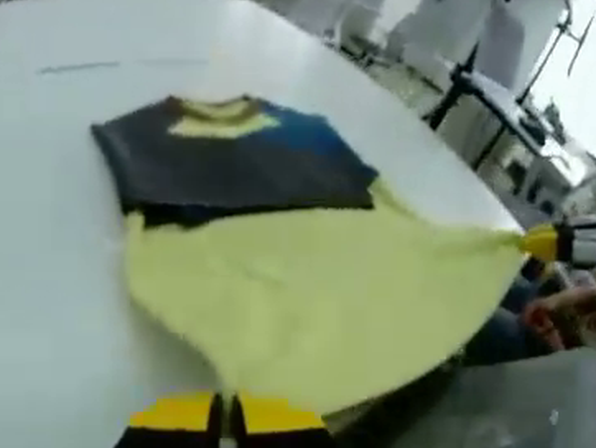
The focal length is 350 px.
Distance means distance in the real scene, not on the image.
Compute the norm of the vector from pixel (178, 346) to pixel (106, 213). Answer in a sentence. -> From pixel (178, 346) to pixel (106, 213) it is 13.7 centimetres.
How much distance separates the camera from pixel (478, 130)? Answer in a sentence. -> In this image, the depth of pixel (478, 130) is roughly 178.6 centimetres.
Am I right that pixel (137, 386) is closer to the camera than pixel (106, 213), or not? Return a boolean. -> true
I'd like the distance from the camera to pixel (247, 70). Answer in a sentence. -> The estimated depth of pixel (247, 70) from the camera is 59.0 centimetres.
How much farther into the scene does pixel (308, 145) lie than pixel (176, 429)? Answer in a sentence. -> Pixel (308, 145) is farther from the camera than pixel (176, 429) by 37.3 centimetres.
Compute the depth of pixel (178, 346) in camera coordinates. Answer in a sentence. -> The range from the camera to pixel (178, 346) is 22.1 centimetres.
